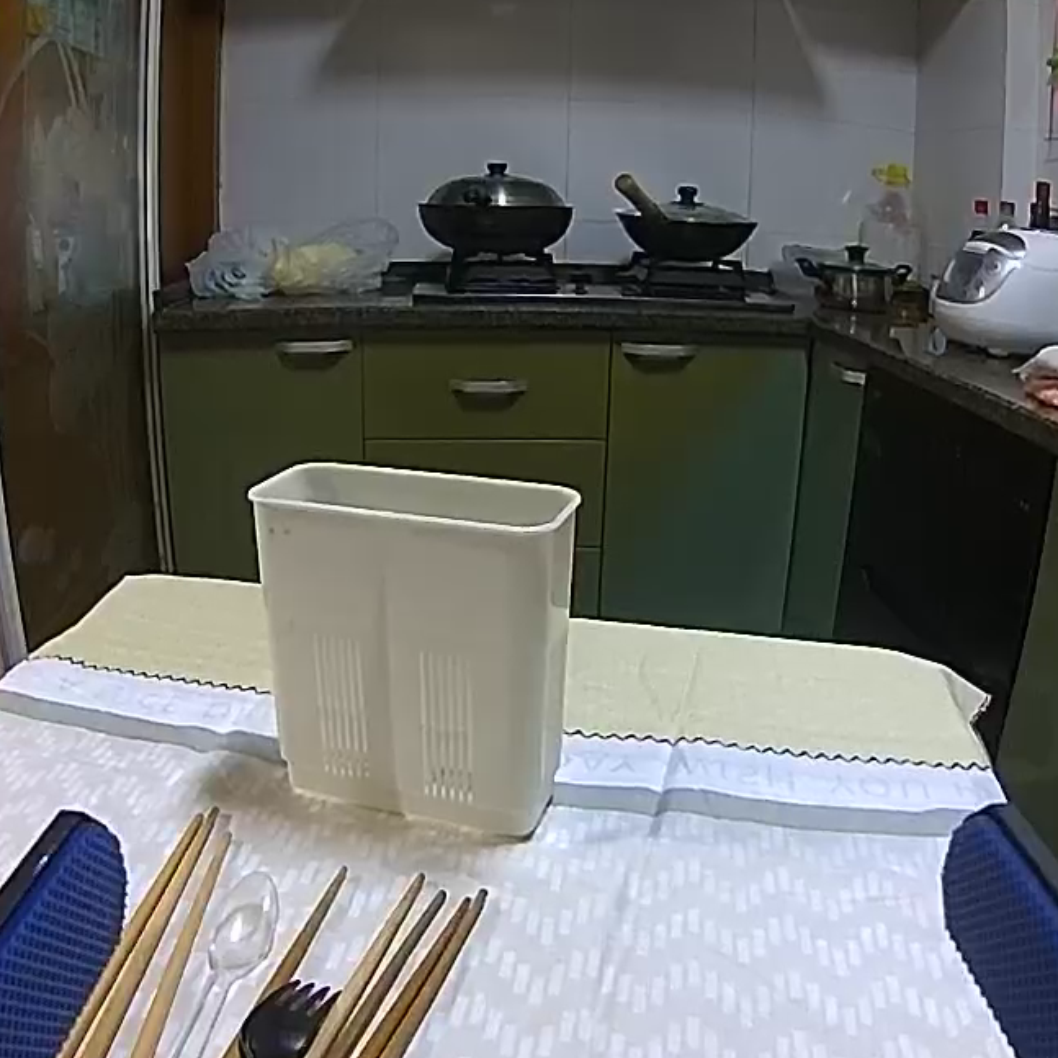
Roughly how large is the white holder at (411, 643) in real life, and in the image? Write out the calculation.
True size: about 16.7 cm
Edge pixels: (392, 813), (416, 470)
Size in the image = sqrt((416 - 392)^2 + (813 - 470)^2) = 344 px
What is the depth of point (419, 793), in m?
0.473
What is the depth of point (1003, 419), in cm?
117.1
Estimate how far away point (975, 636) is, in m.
1.274
